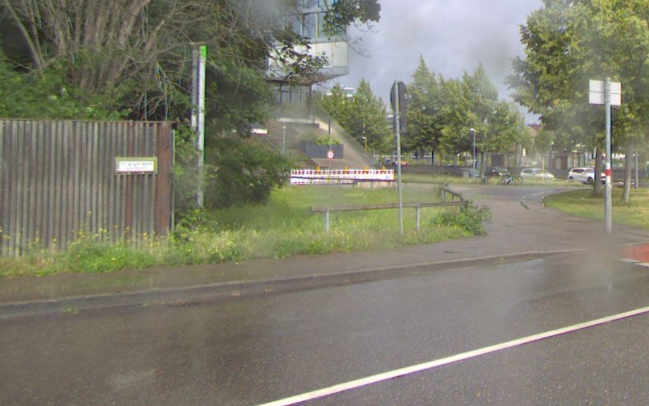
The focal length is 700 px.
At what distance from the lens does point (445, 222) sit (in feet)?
49.1

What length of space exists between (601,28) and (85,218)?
2014 centimetres

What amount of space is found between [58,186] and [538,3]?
26.4 m

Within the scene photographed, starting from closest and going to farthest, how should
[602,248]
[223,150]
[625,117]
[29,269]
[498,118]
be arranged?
[29,269]
[602,248]
[625,117]
[223,150]
[498,118]

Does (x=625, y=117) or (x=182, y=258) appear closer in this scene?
(x=182, y=258)

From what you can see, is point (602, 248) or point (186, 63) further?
point (602, 248)

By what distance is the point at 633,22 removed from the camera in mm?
22479

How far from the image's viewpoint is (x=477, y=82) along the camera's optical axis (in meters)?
67.7

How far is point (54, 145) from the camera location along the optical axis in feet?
35.0

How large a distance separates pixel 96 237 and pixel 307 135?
4694 cm

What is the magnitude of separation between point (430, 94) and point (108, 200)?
222 ft

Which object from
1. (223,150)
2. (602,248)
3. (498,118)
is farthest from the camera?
(498,118)

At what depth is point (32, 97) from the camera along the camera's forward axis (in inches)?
439

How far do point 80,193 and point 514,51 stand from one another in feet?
88.8

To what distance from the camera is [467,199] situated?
15.8m

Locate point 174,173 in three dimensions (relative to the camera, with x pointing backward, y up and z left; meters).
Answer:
(-11.88, 0.49, 2.39)

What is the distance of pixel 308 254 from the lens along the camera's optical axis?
11776 millimetres

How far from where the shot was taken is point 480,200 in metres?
15.7

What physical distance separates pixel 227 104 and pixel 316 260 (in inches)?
193

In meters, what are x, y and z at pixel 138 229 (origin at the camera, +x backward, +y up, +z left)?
(-11.05, -0.36, 2.72)

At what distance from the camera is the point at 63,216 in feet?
35.4

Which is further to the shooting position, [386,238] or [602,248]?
[602,248]

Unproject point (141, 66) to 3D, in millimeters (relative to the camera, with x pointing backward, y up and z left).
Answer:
(-13880, 2547, 3446)
